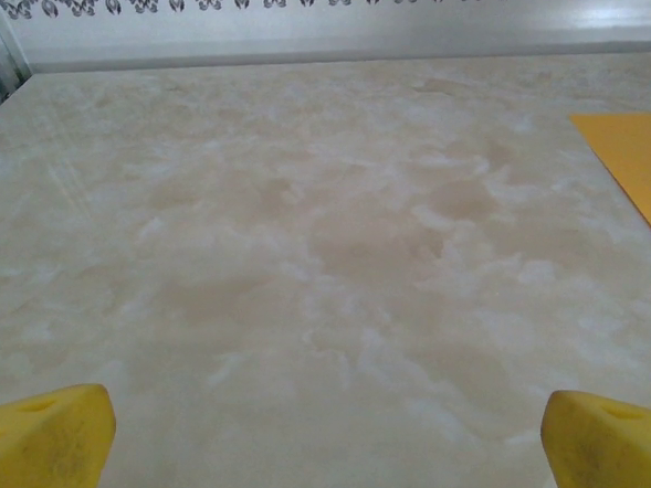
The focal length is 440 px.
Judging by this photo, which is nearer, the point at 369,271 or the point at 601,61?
the point at 369,271

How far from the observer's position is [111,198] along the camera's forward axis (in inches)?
10.54

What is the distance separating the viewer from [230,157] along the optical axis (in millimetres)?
294

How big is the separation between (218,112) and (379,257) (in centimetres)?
19.6

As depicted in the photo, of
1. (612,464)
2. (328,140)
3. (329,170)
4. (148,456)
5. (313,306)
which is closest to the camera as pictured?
(612,464)

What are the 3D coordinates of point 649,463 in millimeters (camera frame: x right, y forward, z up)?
(48, 64, -33)

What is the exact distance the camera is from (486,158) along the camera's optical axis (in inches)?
11.15

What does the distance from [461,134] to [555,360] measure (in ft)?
0.583

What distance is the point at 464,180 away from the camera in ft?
0.877

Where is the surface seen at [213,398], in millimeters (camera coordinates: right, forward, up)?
(-44, 171, -61)

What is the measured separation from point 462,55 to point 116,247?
0.367 m

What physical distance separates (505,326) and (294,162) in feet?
0.542

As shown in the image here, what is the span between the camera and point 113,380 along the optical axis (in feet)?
0.585

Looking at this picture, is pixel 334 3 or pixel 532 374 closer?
pixel 532 374

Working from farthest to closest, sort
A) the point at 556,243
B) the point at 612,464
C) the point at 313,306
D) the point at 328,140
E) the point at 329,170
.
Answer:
the point at 328,140
the point at 329,170
the point at 556,243
the point at 313,306
the point at 612,464

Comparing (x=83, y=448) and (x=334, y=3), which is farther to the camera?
(x=334, y=3)

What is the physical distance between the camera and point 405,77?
14.58 inches

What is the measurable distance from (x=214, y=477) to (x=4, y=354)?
0.115m

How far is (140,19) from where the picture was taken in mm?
409

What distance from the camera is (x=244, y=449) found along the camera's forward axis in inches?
6.17

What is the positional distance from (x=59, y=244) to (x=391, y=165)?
0.202 meters

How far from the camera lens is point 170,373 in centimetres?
18.0

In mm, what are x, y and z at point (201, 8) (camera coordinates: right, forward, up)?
(-115, 403, 218)
